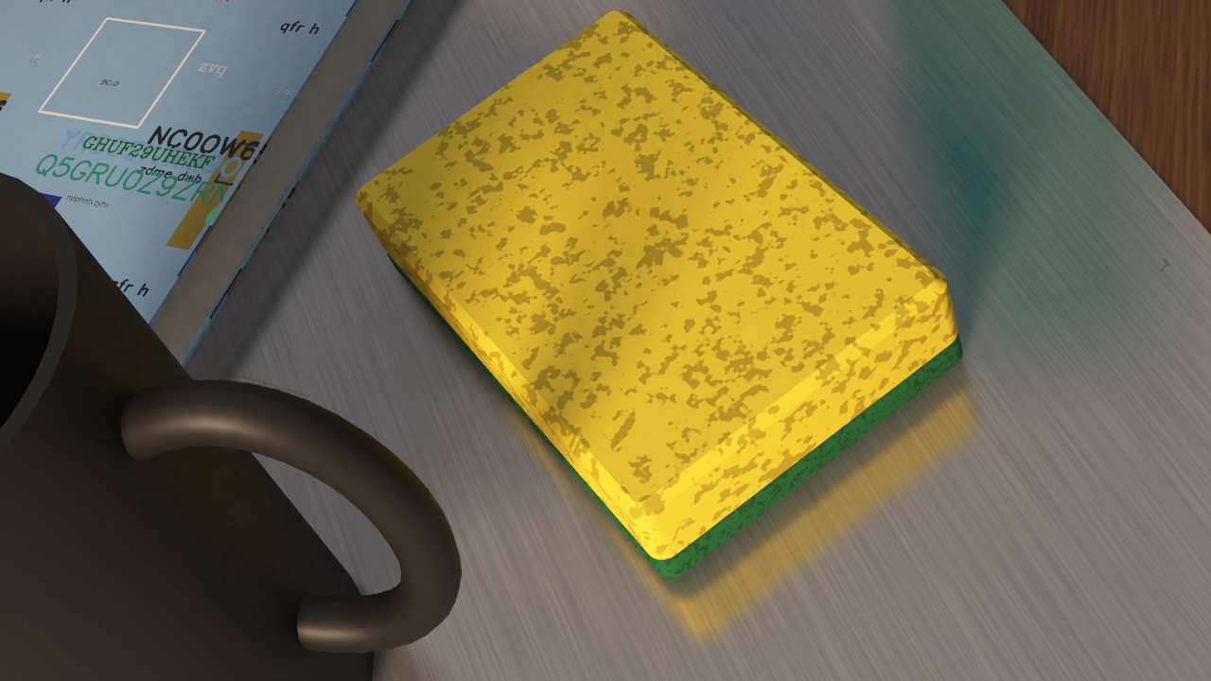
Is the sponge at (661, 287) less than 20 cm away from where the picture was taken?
No
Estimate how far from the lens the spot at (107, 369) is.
26.5 cm
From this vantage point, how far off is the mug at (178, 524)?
28.2 cm
